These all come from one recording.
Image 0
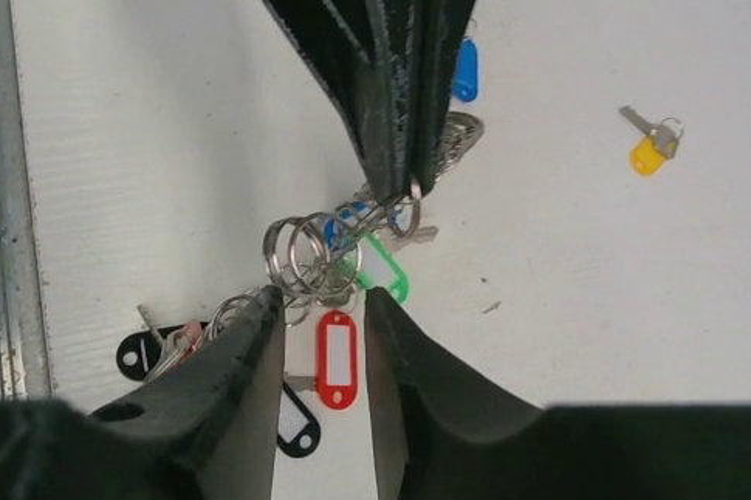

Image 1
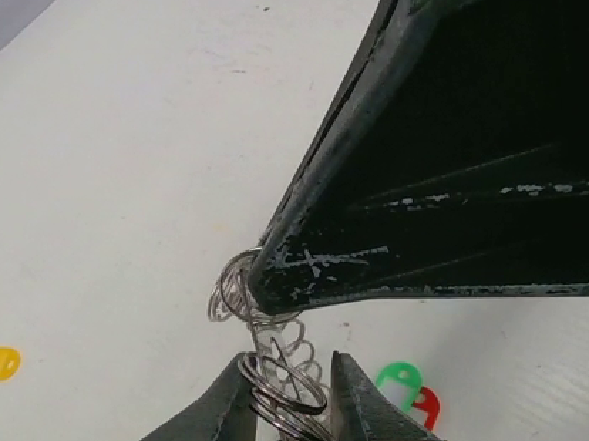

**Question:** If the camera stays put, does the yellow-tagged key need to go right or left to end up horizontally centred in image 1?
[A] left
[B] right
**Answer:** B

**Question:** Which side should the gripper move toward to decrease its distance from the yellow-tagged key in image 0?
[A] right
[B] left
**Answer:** A

